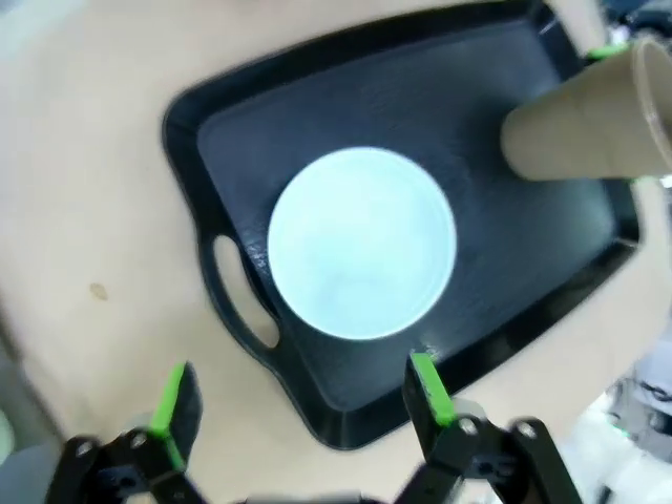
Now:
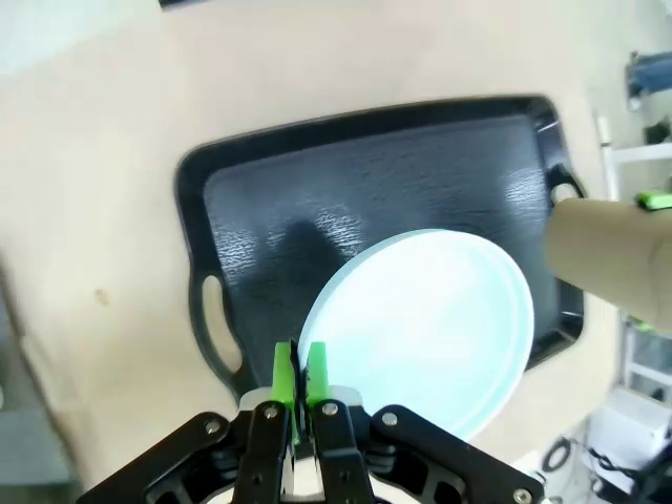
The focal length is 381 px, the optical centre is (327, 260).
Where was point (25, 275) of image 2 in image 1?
[14, 287]
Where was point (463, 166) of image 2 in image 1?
[477, 74]
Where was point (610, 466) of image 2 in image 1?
[666, 397]
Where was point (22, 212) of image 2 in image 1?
[1, 217]
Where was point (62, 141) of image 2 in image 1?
[33, 129]
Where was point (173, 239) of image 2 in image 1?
[172, 206]
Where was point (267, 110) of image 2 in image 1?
[253, 47]
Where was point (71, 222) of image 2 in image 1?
[54, 213]
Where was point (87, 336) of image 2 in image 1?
[92, 342]
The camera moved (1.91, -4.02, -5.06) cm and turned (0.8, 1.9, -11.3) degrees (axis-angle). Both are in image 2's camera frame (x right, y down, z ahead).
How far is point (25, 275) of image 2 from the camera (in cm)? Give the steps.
In image 1: (14, 287)
Lens distortion: too large to triangulate
Estimated depth ≈ 27.8 cm
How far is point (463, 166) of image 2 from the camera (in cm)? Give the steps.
In image 1: (477, 74)
Lens distortion: too large to triangulate
Estimated depth ≈ 35.0 cm
